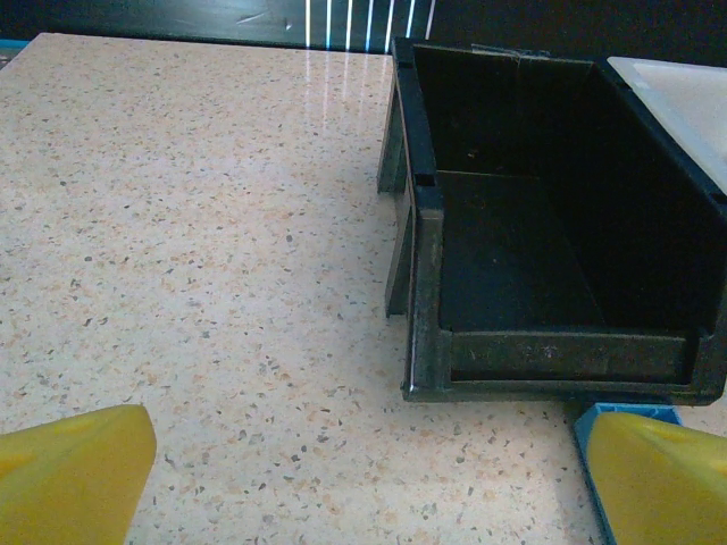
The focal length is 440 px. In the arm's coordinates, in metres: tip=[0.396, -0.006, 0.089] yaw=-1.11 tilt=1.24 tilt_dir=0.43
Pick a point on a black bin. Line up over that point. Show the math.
Black bin: pixel (559, 271)
Going straight down, the gripper lands at: (344, 529)
Error right in the picture ≈ 0.108 m
Error up in the picture ≈ 0.126 m
Picture right, in the arm's axes = (cos(yaw), sin(yaw)) = (cos(-1.11), sin(-1.11)) = (0.445, -0.896)
Picture up, in the arm's axes = (-sin(yaw), cos(yaw)) = (0.896, 0.445)
Move = error right × picture right + error up × picture up = 0.108 × (0.445, -0.896) + 0.126 × (0.896, 0.445) = (0.161, -0.041) m
New position = tip + move = (0.396, -0.006) + (0.161, -0.041) = (0.557, -0.047) m
Distance to move = √(0.161² + (-0.041)²) = 0.166 m
Lined up already (within 0.02 m)? 0.166 ≥ 0.02, so no
